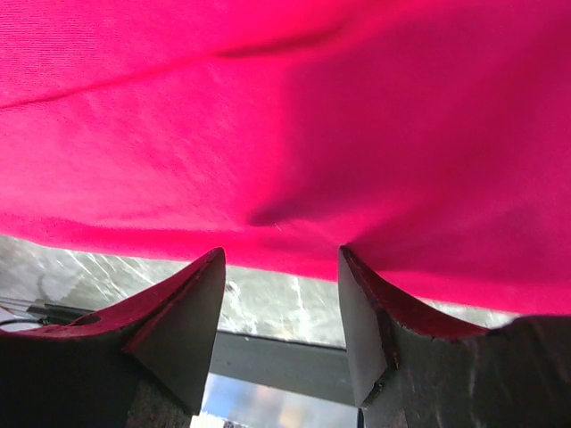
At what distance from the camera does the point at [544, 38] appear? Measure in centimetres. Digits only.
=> 7.1
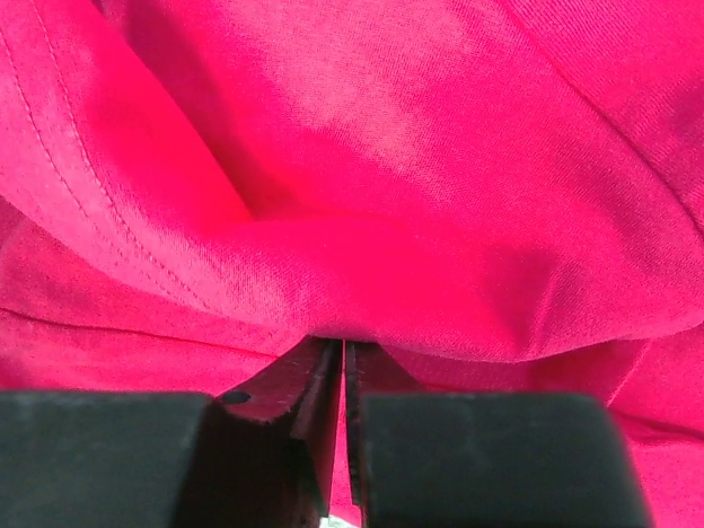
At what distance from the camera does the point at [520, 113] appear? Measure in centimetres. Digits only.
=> 10.7
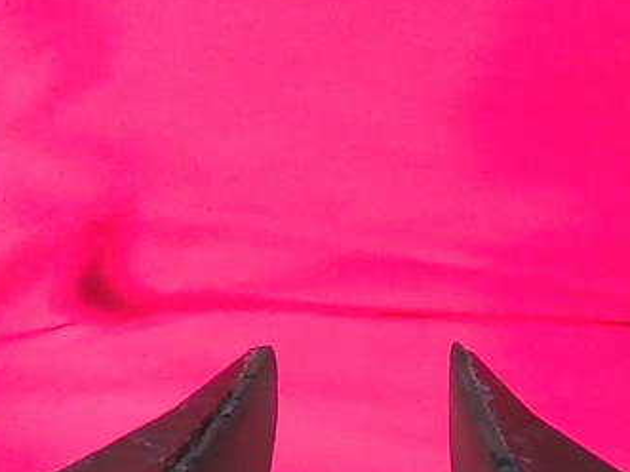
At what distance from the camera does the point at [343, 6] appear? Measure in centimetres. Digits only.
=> 23.1
